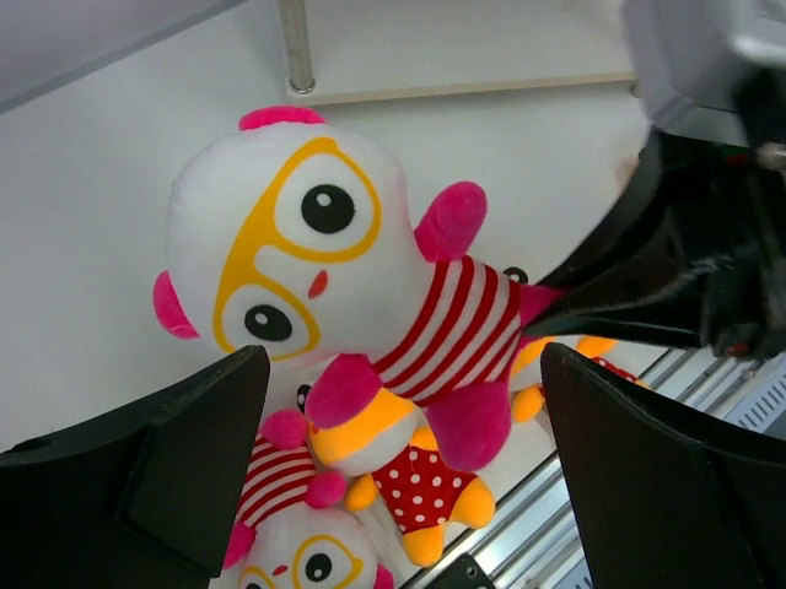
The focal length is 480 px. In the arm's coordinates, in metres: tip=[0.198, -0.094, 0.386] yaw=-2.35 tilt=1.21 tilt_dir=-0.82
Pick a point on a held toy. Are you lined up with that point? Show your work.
Held toy: pixel (308, 258)
Going straight down, the gripper lands at: (389, 394)
Error right in the image ~ -0.035 m
Error up in the image ~ 0.045 m
Image right, in the arm's axes = (cos(yaw), sin(yaw)) = (cos(-2.35), sin(-2.35)) = (-0.703, -0.711)
Image up, in the arm's axes = (-sin(yaw), cos(yaw)) = (0.711, -0.703)
Move = error right * image right + error up * image up = -0.035 * (-0.703, -0.711) + 0.045 * (0.711, -0.703) = (0.057, -0.007) m
Target = tip + move = (0.198, -0.094) + (0.057, -0.007) = (0.255, -0.101) m
Distance to move = sqrt(0.057**2 + (-0.007)**2) = 0.057 m
Lined up (within 0.02 m)? 0.057 >= 0.02, so no
